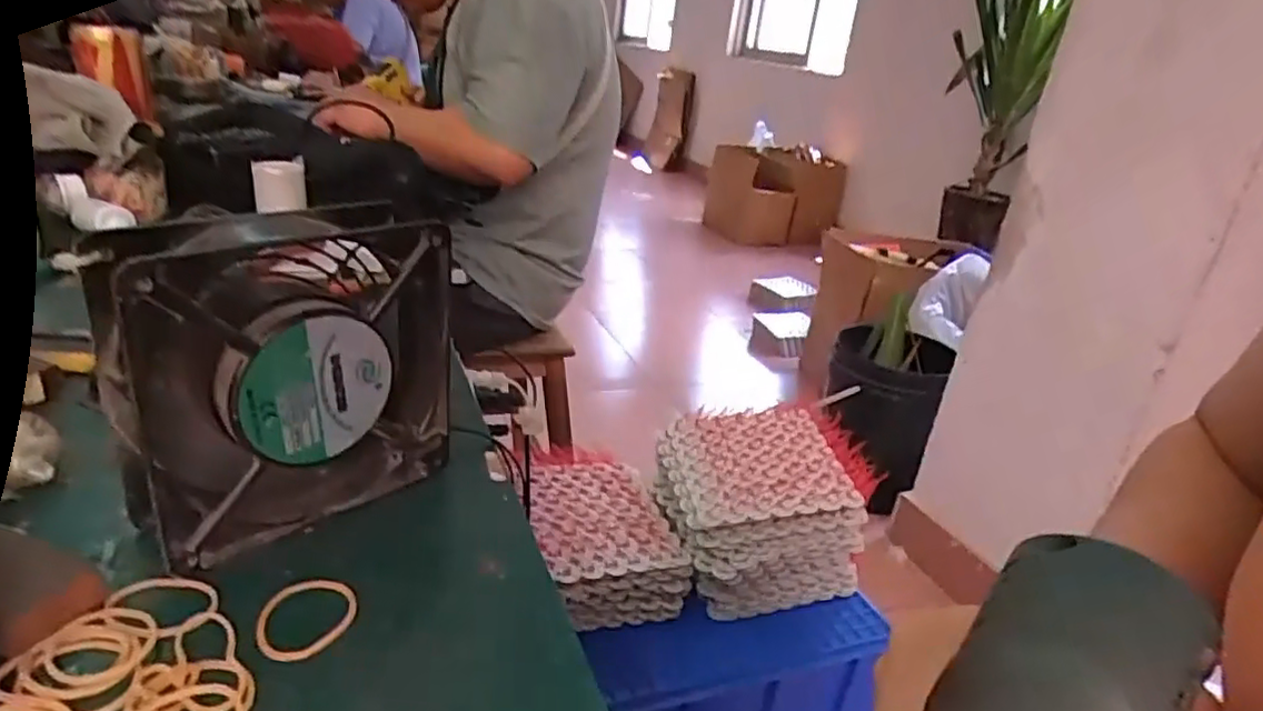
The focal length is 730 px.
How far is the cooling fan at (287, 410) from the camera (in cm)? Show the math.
Edges: (97, 386), (450, 386)
Real size ≈ 14.0 cm
Apparent size = 450 - 97 = 353 px
Distance from the camera = focal length * real size / apparent size = 730 * 14.0 / 353 = 29.0 cm
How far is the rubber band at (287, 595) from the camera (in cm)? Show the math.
Edges: (259, 651), (351, 587)
Real size ≈ 3.9 cm
Apparent size = sqrt((351 - 259)^2 + (651 - 587)^2) = 112 px
Distance from the camera = focal length * real size / apparent size = 730 * 3.9 / 112 = 25.4 cm
